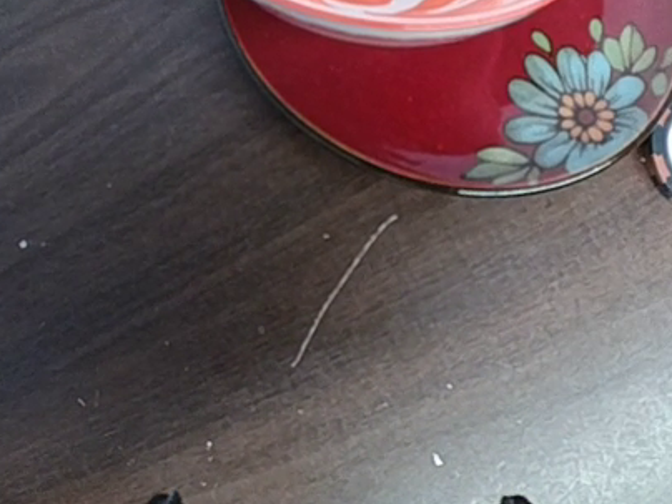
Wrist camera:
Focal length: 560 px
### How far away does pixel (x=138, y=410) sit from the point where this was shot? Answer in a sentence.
The estimated depth of pixel (x=138, y=410) from the camera is 16.7 cm.

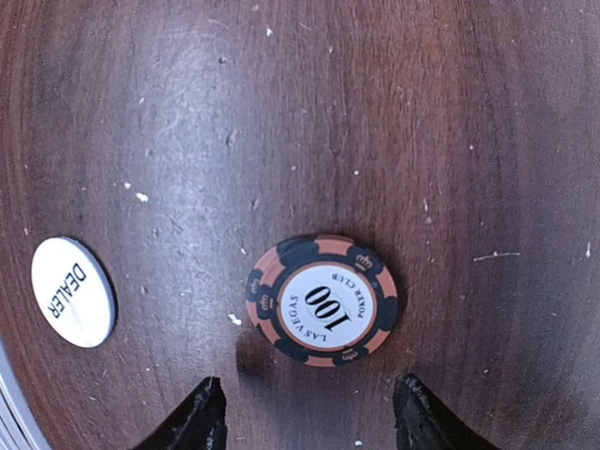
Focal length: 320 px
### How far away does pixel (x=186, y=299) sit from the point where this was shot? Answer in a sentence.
The estimated depth of pixel (x=186, y=299) from the camera is 10.0 cm.

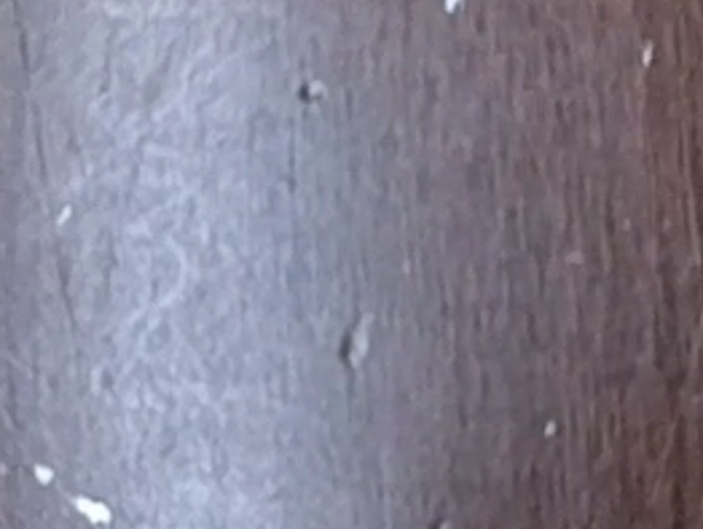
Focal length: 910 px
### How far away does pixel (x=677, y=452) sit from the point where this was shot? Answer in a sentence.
The estimated depth of pixel (x=677, y=452) from the camera is 8.1 cm.

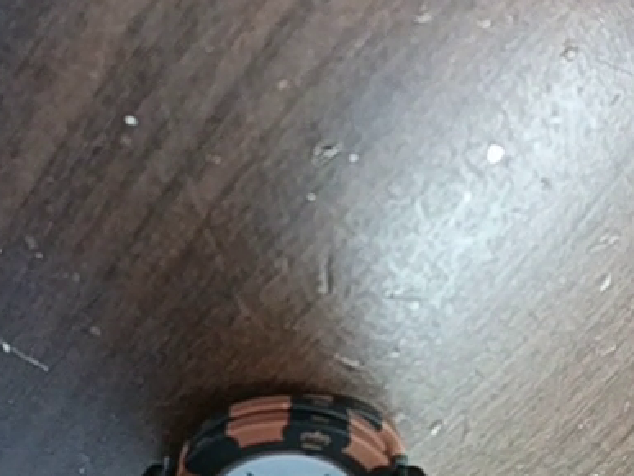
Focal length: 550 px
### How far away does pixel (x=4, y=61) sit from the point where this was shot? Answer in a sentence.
The estimated depth of pixel (x=4, y=61) from the camera is 7.0 cm.

